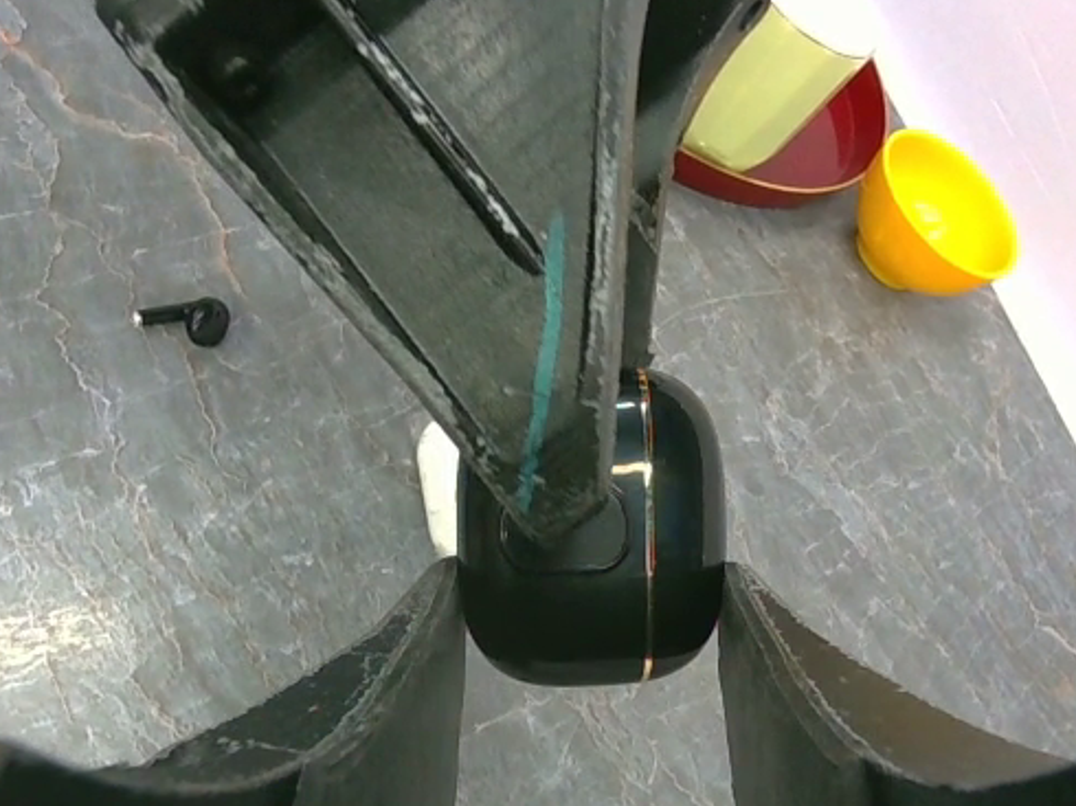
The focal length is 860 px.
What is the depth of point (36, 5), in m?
0.348
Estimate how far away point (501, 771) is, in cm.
31.1
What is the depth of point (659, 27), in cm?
17.3
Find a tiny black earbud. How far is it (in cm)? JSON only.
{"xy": [205, 319], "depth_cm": 31.8}
